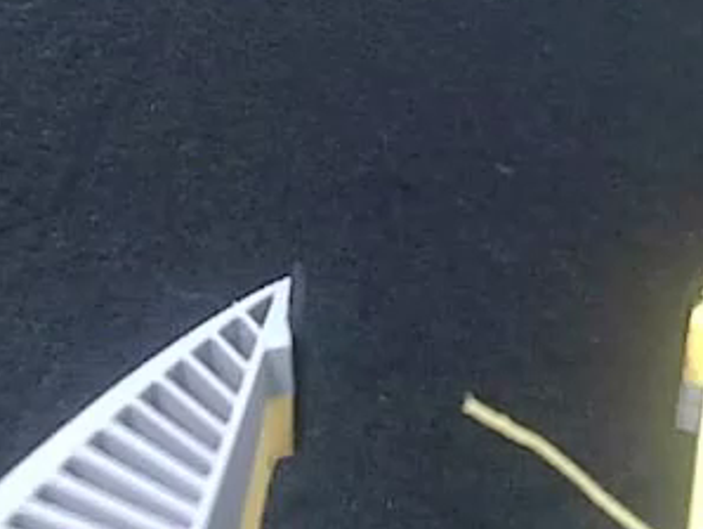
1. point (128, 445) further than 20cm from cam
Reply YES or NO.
NO
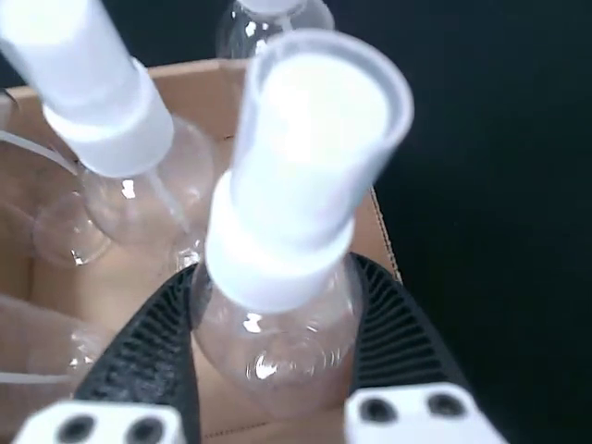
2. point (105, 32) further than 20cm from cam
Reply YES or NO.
NO
